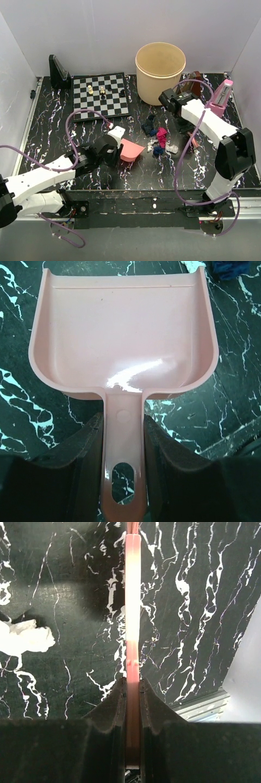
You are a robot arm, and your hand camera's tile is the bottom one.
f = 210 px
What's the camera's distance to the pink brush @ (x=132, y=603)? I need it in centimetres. 13.3
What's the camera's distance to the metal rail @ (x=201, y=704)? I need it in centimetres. 48.5
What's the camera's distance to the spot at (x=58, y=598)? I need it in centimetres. 22.0
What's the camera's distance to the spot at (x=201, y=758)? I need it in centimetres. 3.1
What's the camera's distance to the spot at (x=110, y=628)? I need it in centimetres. 26.7
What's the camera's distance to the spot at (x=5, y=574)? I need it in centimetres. 18.9
